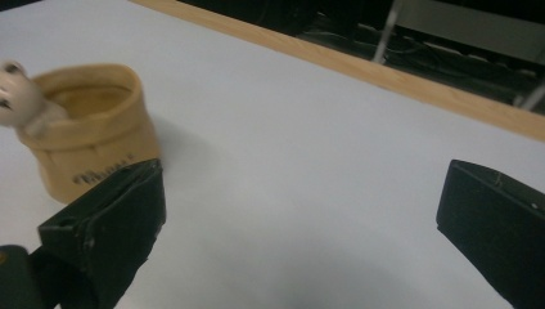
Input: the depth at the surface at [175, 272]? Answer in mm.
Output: 179 mm
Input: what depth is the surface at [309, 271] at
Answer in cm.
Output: 18.6 cm
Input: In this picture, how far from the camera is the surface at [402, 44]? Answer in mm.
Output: 1854 mm
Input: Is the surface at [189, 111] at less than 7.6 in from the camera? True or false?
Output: false
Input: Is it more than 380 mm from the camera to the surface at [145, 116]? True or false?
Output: false
